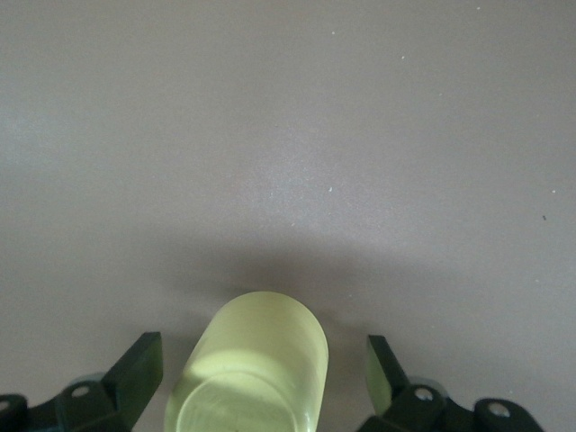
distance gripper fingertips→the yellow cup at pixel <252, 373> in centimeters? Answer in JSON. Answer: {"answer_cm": 4.1}
